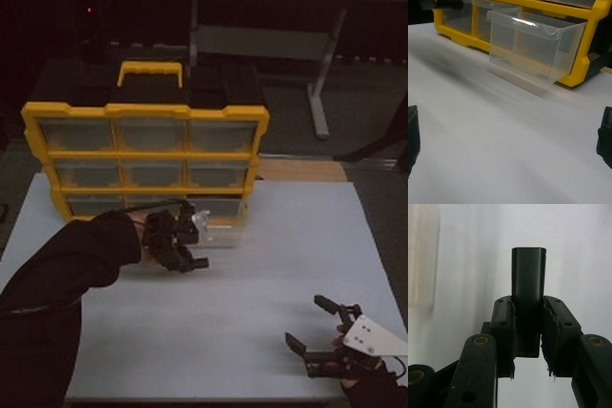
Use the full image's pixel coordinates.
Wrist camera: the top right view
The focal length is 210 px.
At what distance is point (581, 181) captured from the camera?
196 millimetres

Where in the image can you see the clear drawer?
(534, 41)

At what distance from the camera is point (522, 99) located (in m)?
0.31

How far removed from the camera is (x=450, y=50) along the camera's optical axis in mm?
442

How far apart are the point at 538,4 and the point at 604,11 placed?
10.1 cm

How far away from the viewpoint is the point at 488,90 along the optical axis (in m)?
0.32

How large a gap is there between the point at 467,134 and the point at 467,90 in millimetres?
100

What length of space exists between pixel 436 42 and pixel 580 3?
316 millimetres

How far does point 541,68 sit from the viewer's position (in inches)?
11.57

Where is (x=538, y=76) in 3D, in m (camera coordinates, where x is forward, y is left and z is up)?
(0.303, -0.038, 0.037)

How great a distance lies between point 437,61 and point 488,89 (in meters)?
0.14

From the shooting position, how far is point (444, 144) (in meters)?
0.21

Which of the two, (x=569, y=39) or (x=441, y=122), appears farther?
(x=569, y=39)

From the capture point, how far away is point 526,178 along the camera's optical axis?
18.9 cm

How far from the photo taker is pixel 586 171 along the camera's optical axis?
0.680ft

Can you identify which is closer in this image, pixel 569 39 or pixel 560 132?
pixel 560 132

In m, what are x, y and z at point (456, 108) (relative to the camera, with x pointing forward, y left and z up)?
(0.265, 0.069, -0.009)

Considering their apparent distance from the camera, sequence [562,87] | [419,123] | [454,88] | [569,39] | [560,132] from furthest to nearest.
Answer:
[562,87]
[454,88]
[569,39]
[560,132]
[419,123]
